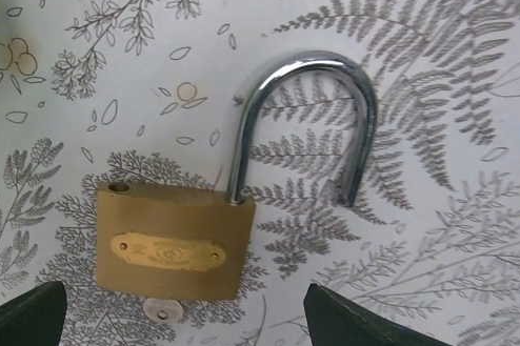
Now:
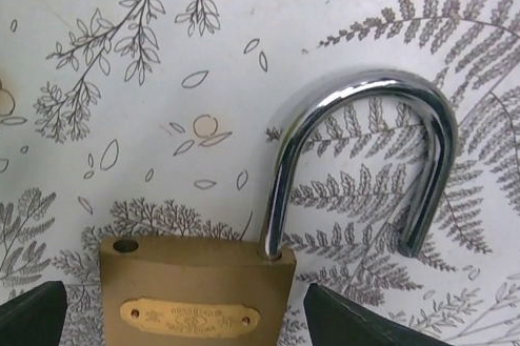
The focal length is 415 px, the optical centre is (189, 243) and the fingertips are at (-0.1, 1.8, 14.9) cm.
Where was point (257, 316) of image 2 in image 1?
[223, 253]
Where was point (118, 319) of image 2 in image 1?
[109, 251]
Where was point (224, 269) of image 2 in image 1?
[198, 208]
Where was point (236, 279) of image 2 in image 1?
[207, 218]
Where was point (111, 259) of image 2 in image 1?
[106, 196]
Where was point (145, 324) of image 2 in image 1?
[131, 256]
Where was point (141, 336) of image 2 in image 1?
[127, 267]
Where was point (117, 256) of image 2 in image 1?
[111, 193]
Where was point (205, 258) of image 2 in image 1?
[183, 200]
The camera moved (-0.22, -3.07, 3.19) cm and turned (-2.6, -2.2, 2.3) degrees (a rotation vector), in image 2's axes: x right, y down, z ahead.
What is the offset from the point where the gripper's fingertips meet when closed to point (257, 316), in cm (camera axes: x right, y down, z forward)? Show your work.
In image 1: (223, 253)
Lens distortion: small
Corrected for the turn = (223, 253) rotated by (2.6, 2.2, -2.3) degrees = (239, 232)
Disparity in y = 232 - 316 = -84 px
Pixels from centre = 232 - 243 = -11 px
Depth = (focal length * move down - pixels from centre * move ahead) / disparity = (415 * (-3.07) - (-11) * 3.19) / (-84) = (-1274.05 - (-35.09)) / (-84) = -1238.96 / (-84) = 14.7 cm
Right of the camera = (x - centre x) * depth / focal length = (257 - 189) * 14.7 / 415 = 2.4 cm
Down from the camera = (y - centre y) * depth / focal length = (316 - 243) * 14.7 / 415 = 2.6 cm
From the fingertips = (right, down, depth) - fingertips = (2.4, 2.6, 14.7) - (-0.1, 1.8, 14.9) = (2.5, 0.8, -0.2) cm
Between the fingers? maybe
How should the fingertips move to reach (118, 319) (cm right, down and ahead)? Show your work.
In image 1: (109, 251)
Lens distortion: small
Corrected for the turn = (109, 251) rotated by (2.6, 2.2, -2.3) degrees = (125, 235)
Disparity in y = 235 - 319 = -84 px
Pixels from centre = 235 - 243 = -8 px
Depth = (focal length * move down - pixels from centre * move ahead) / disparity = (415 * (-3.07) - (-8) * 3.19) / (-84) = (-1274.05 - (-25.52)) / (-84) = -1248.53 / (-84) = 14.9 cm
Right of the camera = (x - centre x) * depth / focal length = (118 - 189) * 14.9 / 415 = -2.5 cm
Down from the camera = (y - centre y) * depth / focal length = (319 - 243) * 14.9 / 415 = 2.7 cm
From the fingertips = (right, down, depth) - fingertips = (-2.5, 2.7, 14.9) - (-0.1, 1.8, 14.9) = (-2.4, 0.9, 0.0) cm
Between the fingers? maybe
